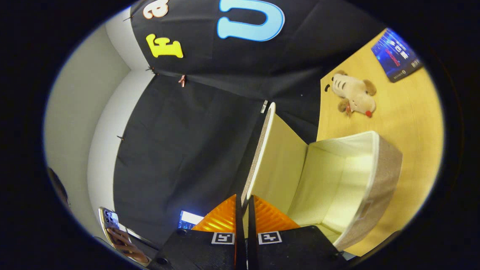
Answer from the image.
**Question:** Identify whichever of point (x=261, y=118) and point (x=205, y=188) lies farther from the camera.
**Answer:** point (x=261, y=118)

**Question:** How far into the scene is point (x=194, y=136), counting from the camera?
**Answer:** approximately 104.1 cm

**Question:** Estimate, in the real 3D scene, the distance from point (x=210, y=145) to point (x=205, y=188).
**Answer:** approximately 36.8 cm

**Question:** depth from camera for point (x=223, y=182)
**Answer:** approximately 91.5 cm

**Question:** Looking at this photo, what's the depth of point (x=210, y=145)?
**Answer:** approximately 100.7 cm

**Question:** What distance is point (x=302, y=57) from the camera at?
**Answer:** approximately 60.1 cm

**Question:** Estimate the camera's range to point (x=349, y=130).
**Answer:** approximately 39.8 cm

